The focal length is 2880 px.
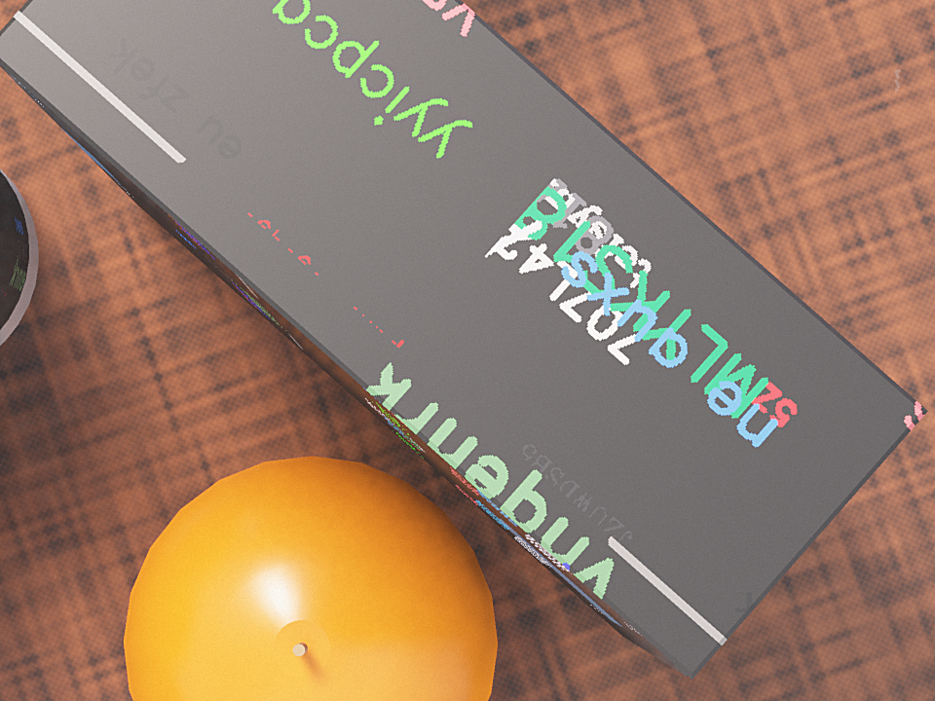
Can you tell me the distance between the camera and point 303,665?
0.60 metres

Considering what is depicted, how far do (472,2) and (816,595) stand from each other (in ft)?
0.53

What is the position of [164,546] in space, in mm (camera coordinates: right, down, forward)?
(-66, 42, 624)

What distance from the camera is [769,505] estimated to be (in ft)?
1.52

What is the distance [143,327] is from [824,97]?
0.558 ft

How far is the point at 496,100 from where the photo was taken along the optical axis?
468mm

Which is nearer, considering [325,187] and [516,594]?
[325,187]

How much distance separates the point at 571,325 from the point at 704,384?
23 millimetres

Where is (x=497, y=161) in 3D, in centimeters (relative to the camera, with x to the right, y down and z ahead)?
(0.5, -3.1, 46.7)

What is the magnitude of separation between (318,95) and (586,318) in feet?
0.19

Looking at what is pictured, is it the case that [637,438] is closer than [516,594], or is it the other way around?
[637,438]

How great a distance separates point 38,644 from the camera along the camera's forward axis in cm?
67.6

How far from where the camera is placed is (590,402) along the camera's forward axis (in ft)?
1.52

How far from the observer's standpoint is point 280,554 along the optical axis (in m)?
0.61

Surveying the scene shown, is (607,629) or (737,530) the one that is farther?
(607,629)

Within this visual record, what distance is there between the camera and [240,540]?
0.61m

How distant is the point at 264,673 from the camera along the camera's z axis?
0.60m

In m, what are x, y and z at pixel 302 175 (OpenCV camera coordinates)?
(-0.027, -0.028, 0.467)

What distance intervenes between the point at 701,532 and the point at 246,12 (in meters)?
0.11

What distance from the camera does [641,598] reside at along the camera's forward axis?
46.3 centimetres
